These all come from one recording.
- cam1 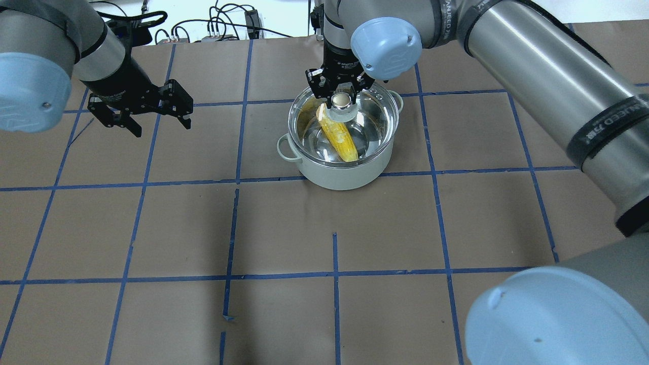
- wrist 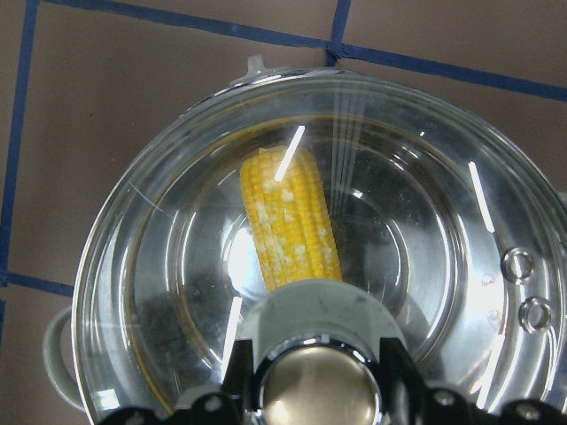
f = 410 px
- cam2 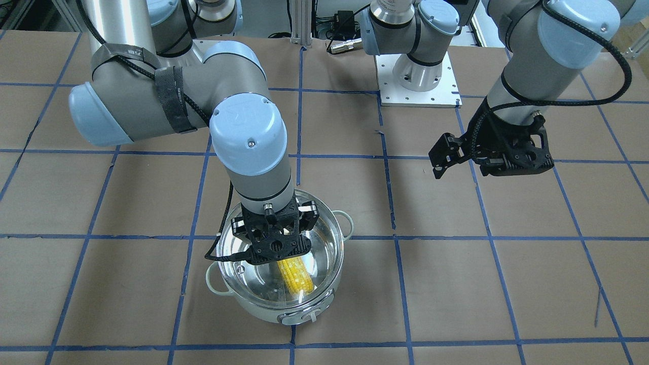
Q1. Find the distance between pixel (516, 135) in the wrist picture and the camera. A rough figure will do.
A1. About 32 cm.

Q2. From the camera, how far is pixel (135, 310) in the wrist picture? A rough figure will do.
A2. About 24 cm.

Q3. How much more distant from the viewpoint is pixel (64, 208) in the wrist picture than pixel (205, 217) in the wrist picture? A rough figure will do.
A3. About 8 cm.

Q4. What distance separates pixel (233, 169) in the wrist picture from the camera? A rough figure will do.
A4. About 25 cm.

